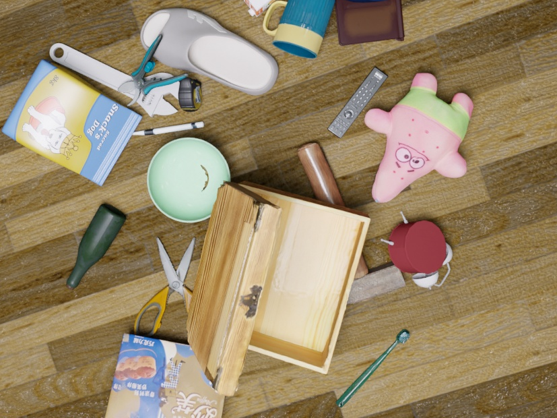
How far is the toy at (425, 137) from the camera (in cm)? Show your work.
Opposite edges: (468, 96), (375, 201)
Real size across the line of sight: about 24.4 cm
Size in pixels = sqrt((468 - 375)^2 + (201 - 96)^2) = 140 px
Focal length: about 620 px
Distance = focal length * real size / size in pixels = 620 * 24.4 / 140 = 108.1 cm
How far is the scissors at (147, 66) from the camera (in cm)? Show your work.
Opposite edges: (128, 106), (177, 75)
Real size across the line of sight: about 10.4 cm
Size in pixels = sqrt((177 - 128)^2 + (106 - 75)^2) = 58 px
Distance = focal length * real size / size in pixels = 620 * 10.4 / 58 = 111.2 cm
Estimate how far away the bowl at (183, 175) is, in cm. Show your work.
Opposite edges: (189, 137), (189, 223)
Real size across the line of sight: about 15.7 cm
Size in pixels = 223 - 137 = 86 px
Distance = focal length * real size / size in pixels = 620 * 15.7 / 86 = 113.2 cm
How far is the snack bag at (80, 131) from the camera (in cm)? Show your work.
Opposite edges: (21, 93), (121, 152)
Real size across the line of sight: about 21.4 cm
Size in pixels = sqrt((121 - 21)^2 + (152 - 93)^2) = 116 px
Distance = focal length * real size / size in pixels = 620 * 21.4 / 116 = 114.4 cm
